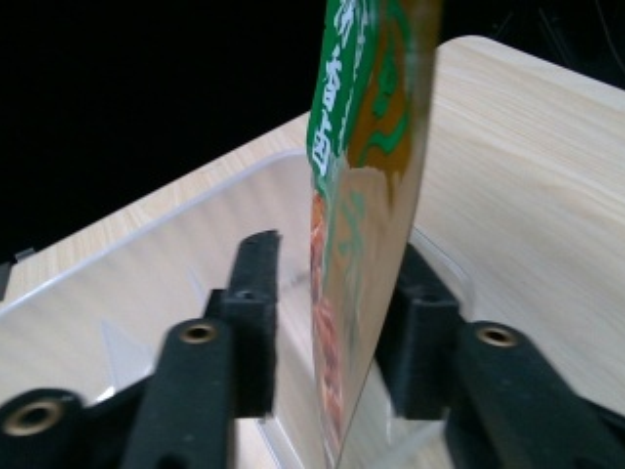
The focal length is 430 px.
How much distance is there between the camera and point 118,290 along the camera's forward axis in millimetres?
223

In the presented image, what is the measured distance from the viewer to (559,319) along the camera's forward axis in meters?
0.237

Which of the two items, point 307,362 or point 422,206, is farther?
point 422,206

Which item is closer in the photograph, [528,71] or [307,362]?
[307,362]

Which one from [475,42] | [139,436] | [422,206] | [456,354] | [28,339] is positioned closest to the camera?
[139,436]

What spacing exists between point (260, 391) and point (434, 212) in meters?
0.250

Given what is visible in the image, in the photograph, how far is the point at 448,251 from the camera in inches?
11.05

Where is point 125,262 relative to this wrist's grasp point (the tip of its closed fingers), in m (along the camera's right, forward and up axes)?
(-0.099, 0.104, -0.008)

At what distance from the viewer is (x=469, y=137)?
346mm

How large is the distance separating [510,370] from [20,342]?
235 millimetres

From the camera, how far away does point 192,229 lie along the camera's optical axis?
8.95 inches

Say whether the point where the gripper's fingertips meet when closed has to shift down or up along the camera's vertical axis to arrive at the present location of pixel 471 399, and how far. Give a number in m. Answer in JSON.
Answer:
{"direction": "down", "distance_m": 0.018}

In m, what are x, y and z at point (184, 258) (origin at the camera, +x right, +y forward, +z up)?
(-0.072, 0.235, -0.014)

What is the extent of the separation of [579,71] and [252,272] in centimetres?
133.6

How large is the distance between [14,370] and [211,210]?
0.449ft

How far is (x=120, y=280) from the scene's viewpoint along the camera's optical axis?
0.220 meters

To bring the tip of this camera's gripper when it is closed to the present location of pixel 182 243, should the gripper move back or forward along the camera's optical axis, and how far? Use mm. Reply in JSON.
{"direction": "forward", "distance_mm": 116}

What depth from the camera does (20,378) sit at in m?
0.220

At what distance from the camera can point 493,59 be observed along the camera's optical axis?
409 millimetres

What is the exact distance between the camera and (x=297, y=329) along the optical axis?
26.4cm

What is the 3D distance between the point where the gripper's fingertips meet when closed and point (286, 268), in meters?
0.170

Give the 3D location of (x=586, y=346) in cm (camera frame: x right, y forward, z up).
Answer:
(13.9, 22.5, -5.7)

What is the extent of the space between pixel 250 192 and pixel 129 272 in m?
0.078

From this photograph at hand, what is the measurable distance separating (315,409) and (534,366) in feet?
0.603

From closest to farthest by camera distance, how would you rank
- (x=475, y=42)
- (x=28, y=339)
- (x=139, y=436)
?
(x=139, y=436) → (x=28, y=339) → (x=475, y=42)

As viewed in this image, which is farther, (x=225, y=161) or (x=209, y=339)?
(x=225, y=161)

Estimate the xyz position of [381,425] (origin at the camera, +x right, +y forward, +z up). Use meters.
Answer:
(0.035, 0.218, -0.097)
